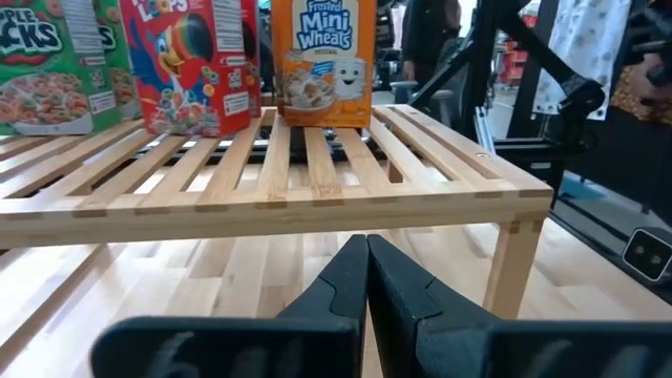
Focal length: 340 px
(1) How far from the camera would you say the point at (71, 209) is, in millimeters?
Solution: 150 mm
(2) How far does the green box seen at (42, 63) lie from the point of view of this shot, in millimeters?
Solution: 241 mm
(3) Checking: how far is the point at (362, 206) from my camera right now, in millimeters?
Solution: 163 mm
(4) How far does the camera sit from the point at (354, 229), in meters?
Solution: 0.167 m
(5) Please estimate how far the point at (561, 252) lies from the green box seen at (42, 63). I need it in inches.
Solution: 21.4 in
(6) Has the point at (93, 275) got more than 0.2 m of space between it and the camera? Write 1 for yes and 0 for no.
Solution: 1
